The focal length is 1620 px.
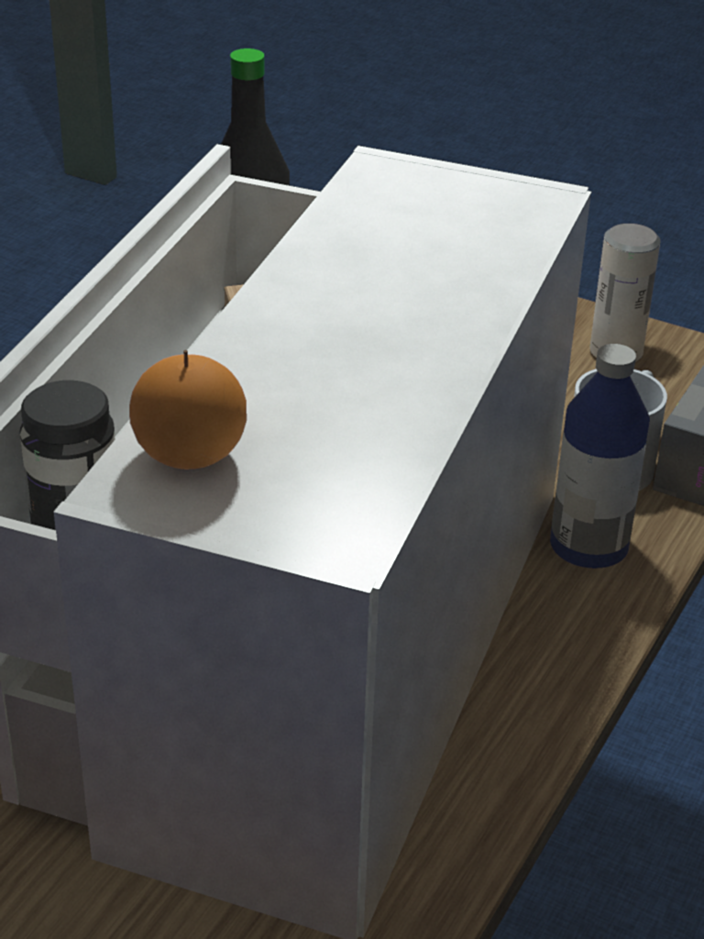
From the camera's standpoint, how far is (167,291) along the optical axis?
4.112 ft

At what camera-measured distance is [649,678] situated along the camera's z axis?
2.305m

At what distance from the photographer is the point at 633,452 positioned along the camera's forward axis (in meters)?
1.291

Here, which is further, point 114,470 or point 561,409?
point 561,409

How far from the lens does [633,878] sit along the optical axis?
6.619 feet

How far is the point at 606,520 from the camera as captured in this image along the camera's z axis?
4.347ft

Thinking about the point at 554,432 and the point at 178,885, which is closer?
the point at 178,885

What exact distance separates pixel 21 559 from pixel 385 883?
1.084 feet

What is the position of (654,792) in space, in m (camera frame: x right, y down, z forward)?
(0.398, 0.425, 2.132)

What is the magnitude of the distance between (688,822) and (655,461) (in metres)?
0.811

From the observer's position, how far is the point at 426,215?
1216 mm

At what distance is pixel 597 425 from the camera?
1277mm

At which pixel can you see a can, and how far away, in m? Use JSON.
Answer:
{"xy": [625, 287], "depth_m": 1.548}

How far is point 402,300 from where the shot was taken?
3.662 feet

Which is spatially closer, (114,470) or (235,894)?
(114,470)

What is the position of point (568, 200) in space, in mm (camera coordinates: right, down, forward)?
(166, -206, 1241)

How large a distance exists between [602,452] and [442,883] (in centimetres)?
37.7

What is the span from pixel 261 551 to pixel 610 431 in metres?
0.462
